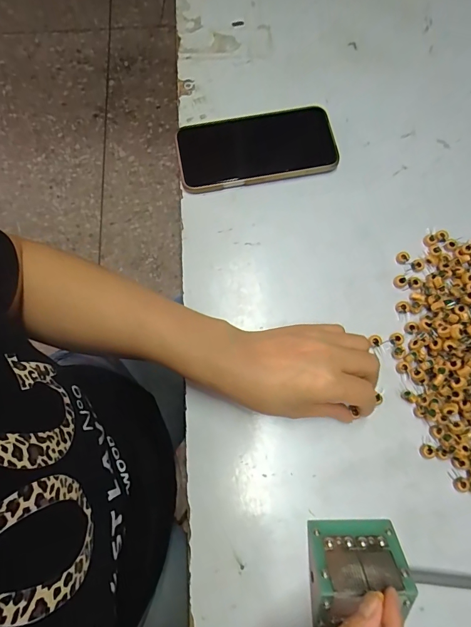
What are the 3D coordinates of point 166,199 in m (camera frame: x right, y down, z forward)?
(-0.232, -0.383, 1.255)

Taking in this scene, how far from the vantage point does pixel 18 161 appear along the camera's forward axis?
1.278m

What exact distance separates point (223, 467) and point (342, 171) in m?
0.311

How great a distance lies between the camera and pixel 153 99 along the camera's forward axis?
4.433 feet

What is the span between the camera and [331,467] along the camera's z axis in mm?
317

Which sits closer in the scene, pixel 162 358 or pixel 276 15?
pixel 162 358

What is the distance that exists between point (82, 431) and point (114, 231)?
106.1 cm

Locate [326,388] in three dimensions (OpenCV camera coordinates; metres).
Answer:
(0.064, 0.053, 0.265)

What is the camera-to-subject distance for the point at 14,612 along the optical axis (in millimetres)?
161

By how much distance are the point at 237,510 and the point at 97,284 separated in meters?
0.220

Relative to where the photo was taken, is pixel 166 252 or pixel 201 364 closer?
pixel 201 364

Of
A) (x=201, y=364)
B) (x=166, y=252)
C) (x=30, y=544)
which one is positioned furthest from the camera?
(x=166, y=252)

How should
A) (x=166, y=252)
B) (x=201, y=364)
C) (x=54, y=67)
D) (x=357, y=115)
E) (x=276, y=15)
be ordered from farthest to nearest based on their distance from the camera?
(x=54, y=67)
(x=166, y=252)
(x=276, y=15)
(x=357, y=115)
(x=201, y=364)

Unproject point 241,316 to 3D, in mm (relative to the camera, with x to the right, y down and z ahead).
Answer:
(6, 3, 350)

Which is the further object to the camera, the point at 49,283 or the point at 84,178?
the point at 84,178

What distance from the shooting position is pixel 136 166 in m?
1.284

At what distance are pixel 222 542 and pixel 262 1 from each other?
1.966ft

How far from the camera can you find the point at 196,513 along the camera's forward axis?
308 mm

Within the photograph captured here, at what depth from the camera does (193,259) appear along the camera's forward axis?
1.195 feet

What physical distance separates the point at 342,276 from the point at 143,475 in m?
0.312

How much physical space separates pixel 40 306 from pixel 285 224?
9.25 inches

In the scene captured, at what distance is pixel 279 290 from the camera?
360 mm

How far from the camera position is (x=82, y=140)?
4.289 feet
